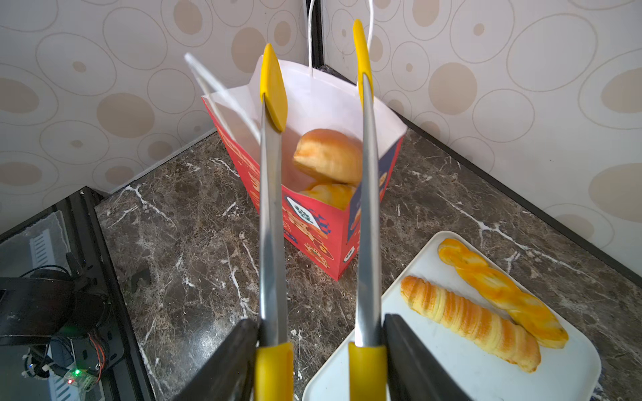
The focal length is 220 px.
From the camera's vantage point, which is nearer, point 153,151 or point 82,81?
point 82,81

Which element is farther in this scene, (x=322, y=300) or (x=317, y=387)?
(x=322, y=300)

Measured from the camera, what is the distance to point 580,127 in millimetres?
363

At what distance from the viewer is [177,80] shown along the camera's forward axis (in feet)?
1.777

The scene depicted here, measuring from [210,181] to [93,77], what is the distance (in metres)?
0.280

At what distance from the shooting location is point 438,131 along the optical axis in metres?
0.565

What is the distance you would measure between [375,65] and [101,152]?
2.326 feet

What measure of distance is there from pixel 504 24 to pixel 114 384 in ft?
2.725

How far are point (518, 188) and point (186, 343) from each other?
0.713m

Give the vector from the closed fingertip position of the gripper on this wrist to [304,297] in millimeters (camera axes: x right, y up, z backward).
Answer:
(-28, -112, -305)

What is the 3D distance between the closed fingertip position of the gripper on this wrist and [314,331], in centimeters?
31.9

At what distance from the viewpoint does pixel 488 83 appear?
43.1 cm

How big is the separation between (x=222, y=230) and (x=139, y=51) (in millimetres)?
388

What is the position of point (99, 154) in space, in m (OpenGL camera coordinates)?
(-0.522, 0.098, -0.529)

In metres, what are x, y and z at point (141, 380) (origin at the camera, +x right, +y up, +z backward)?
(-0.286, -0.270, -0.359)

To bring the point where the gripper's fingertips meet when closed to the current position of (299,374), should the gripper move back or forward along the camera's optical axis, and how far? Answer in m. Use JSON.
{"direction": "forward", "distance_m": 0.253}

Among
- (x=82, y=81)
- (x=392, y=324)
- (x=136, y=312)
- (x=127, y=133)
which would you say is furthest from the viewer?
(x=127, y=133)

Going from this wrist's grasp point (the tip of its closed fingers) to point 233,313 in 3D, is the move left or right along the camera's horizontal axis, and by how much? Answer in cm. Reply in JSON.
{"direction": "left", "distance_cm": 15.4}

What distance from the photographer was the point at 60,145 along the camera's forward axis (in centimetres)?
47.4

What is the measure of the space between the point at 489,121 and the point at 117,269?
807 mm

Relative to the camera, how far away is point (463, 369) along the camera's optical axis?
1.103 feet

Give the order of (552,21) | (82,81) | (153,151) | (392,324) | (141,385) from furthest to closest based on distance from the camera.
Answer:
(153,151)
(82,81)
(141,385)
(552,21)
(392,324)

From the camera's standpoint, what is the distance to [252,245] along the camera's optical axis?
453 mm

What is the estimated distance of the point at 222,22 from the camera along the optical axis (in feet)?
1.741

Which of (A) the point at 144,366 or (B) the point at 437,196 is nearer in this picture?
(A) the point at 144,366

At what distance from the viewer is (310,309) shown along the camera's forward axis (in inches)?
15.37

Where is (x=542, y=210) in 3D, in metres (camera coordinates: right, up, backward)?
(0.466, -0.022, -0.469)
